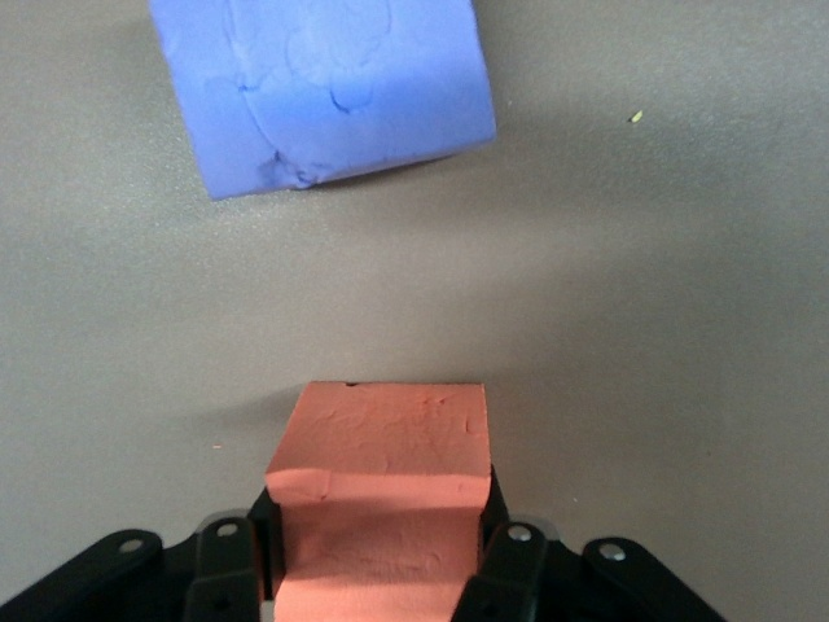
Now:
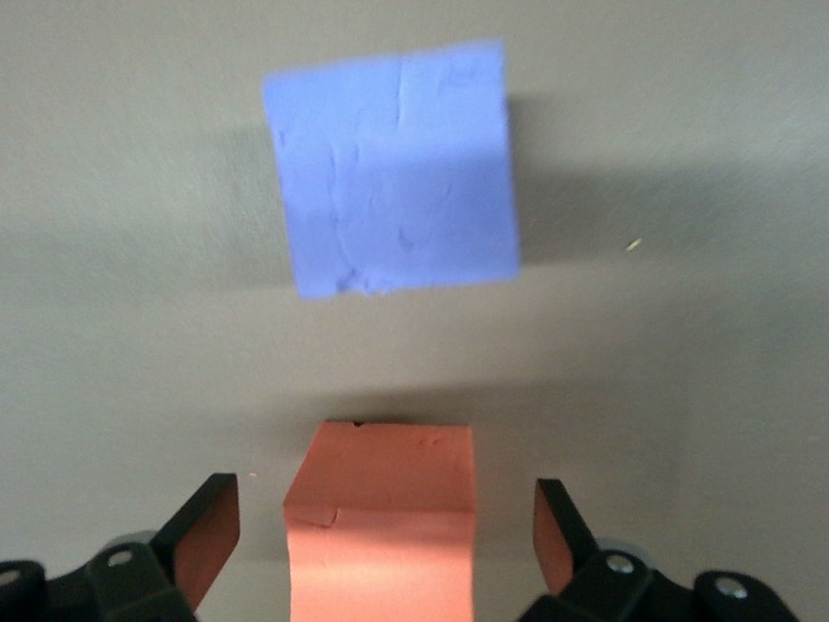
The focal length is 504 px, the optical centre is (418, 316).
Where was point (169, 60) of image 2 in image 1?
out of view
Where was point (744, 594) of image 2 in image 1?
on the gripper
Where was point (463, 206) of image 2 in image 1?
[410, 47]
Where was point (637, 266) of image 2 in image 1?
[642, 142]
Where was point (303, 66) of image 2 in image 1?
out of view
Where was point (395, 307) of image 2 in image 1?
[357, 226]
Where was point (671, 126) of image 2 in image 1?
out of view
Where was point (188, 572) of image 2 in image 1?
on the gripper
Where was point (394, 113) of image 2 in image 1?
out of view
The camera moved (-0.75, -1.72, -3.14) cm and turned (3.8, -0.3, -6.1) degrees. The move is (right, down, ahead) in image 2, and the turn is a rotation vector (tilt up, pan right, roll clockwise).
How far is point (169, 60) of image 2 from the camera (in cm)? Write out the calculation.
Match in image 1: out of view, so can't triangulate
Estimated depth ≈ 18.3 cm
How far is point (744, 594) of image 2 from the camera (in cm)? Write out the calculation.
Match in image 1: it moves with the camera, so can't triangulate
Estimated depth ≈ 9.2 cm
